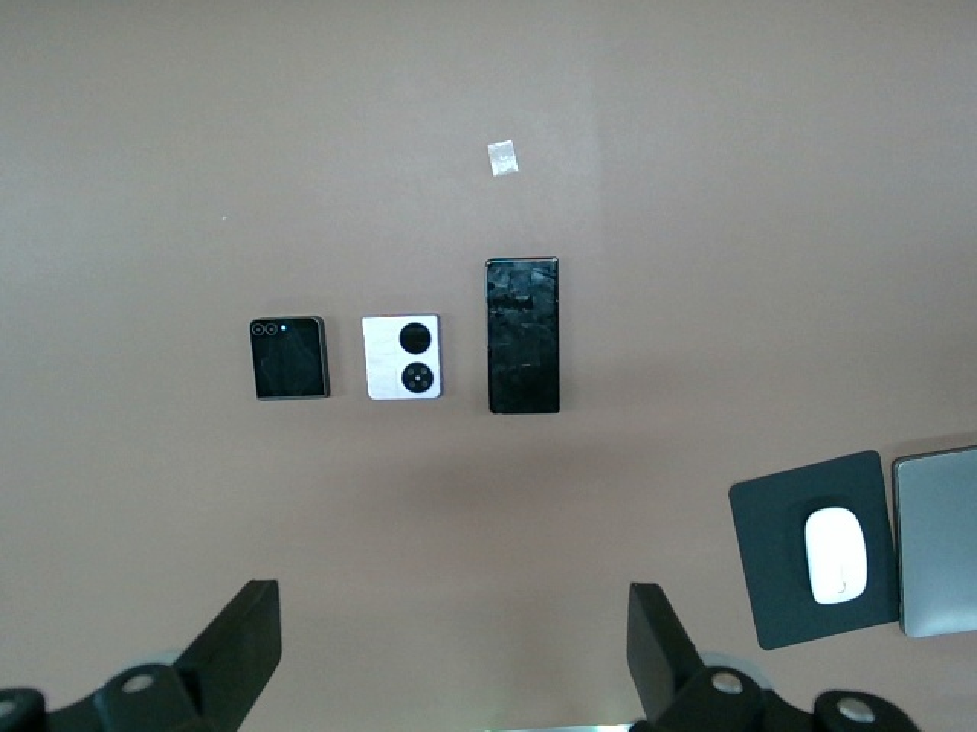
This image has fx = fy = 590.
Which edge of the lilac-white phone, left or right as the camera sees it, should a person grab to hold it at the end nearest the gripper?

Right.

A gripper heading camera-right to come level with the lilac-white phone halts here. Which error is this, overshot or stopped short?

Overshot.

